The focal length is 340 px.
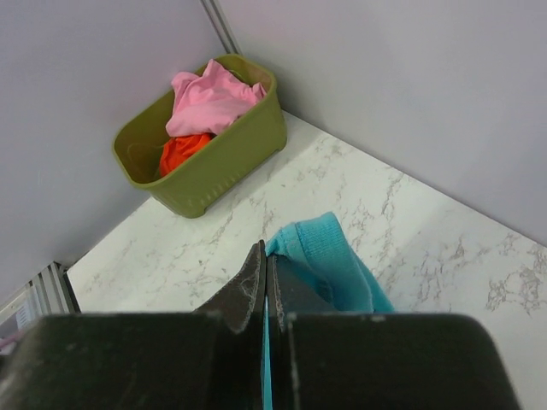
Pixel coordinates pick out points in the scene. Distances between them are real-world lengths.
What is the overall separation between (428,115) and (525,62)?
0.541ft

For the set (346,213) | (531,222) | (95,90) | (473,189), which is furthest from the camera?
(95,90)

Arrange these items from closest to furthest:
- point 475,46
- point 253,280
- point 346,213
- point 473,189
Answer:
point 253,280 → point 475,46 → point 473,189 → point 346,213

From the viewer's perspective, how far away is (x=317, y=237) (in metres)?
0.132

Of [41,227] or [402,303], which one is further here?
[41,227]

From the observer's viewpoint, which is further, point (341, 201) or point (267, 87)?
point (267, 87)

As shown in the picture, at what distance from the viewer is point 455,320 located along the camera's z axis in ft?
0.110

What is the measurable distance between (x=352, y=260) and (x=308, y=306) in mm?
64

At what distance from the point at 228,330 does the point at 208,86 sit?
854 millimetres

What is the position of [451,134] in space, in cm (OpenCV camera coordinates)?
(27.3, -10.8, 50.3)

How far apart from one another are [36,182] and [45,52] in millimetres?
291

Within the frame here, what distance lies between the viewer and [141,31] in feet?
2.412

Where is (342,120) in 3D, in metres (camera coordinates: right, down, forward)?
(0.152, -0.185, 0.721)

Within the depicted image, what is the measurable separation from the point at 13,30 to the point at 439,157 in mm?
797

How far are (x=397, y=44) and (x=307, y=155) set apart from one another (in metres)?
0.355

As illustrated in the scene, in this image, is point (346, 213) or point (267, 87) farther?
point (267, 87)

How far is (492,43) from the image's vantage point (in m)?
0.362

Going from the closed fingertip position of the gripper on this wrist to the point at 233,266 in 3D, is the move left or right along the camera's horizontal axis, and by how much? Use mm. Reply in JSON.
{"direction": "left", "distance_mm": 77}

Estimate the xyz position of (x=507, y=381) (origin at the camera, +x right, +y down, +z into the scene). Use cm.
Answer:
(2.2, 1.6, 3.0)

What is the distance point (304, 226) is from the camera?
134 millimetres

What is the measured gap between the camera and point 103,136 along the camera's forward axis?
0.805 metres

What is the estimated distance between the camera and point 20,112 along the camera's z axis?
67.9 cm

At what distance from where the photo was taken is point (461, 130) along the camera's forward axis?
48.1 centimetres

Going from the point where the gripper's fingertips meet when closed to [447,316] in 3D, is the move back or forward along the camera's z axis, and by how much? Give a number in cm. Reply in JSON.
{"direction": "back", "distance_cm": 11.5}

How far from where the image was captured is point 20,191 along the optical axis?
75.7cm

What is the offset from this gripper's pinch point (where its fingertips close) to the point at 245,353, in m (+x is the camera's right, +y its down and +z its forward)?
(-0.002, 0.001, -0.100)

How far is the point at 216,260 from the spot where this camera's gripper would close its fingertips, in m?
0.582
